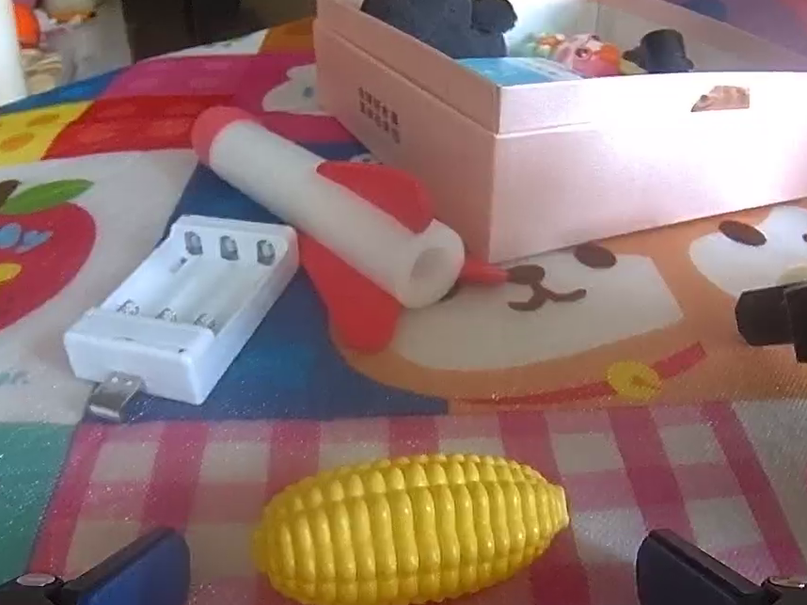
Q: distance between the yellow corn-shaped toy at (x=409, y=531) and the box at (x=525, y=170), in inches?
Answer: 5.7 inches.
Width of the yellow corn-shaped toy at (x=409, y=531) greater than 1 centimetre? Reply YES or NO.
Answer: YES.
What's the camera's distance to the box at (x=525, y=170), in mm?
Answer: 229 millimetres.
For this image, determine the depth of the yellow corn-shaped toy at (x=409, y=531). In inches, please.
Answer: 5.2 inches.
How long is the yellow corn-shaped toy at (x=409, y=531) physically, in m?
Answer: 0.066 metres.
